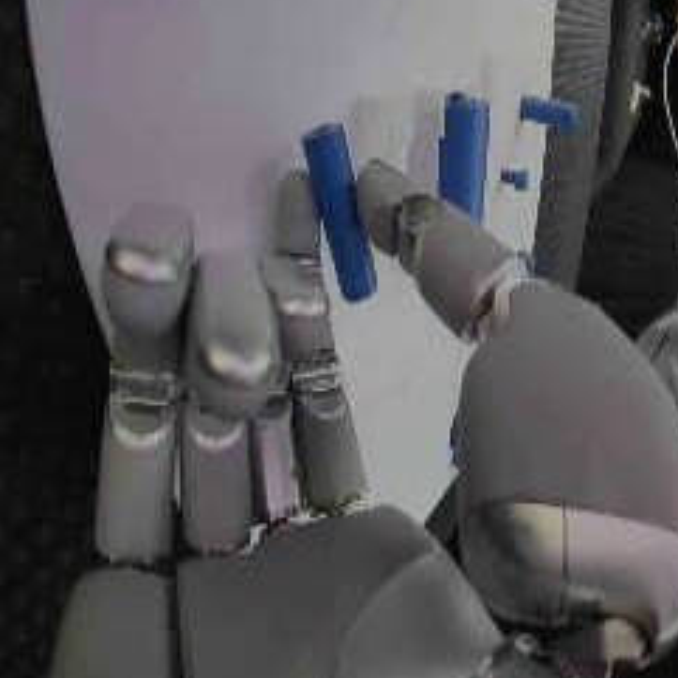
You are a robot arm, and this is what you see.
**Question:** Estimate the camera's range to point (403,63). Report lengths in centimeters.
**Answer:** It's about 15.1 centimeters away.

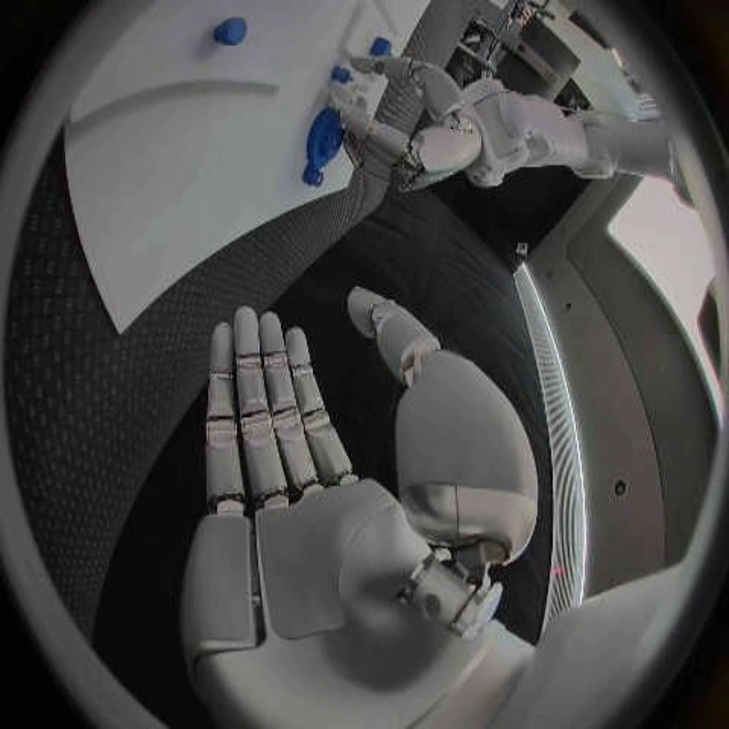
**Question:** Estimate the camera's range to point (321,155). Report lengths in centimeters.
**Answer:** It's about 19.0 centimeters away.

